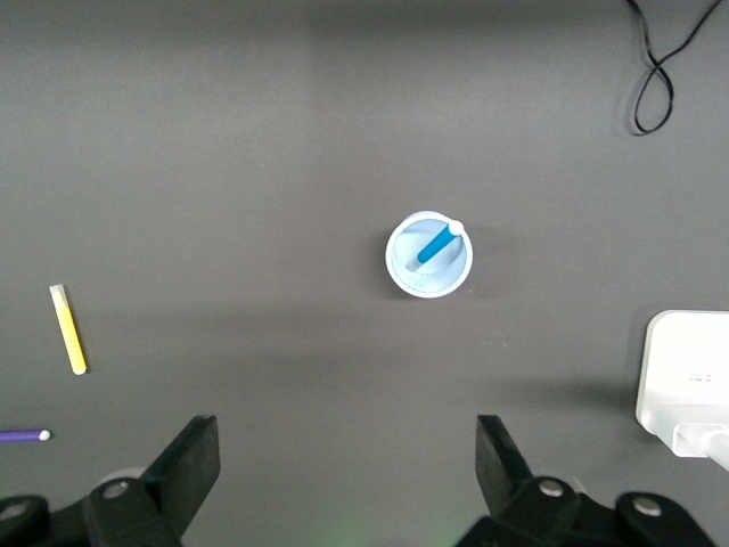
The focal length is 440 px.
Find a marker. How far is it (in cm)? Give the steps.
Pixel: (70, 333)
Endpoints: (55, 286), (81, 373)
Span in pixels = √((81 − 55)² + (373 − 286)²) = 91 px
True span ≈ 13.0 cm
Distance = focal length × true span ÷ span in pixels = 440 × 13.0 ÷ 91 = 62.9 cm
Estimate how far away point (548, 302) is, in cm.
56.4
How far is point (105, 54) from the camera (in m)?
0.543
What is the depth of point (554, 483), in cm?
10.4
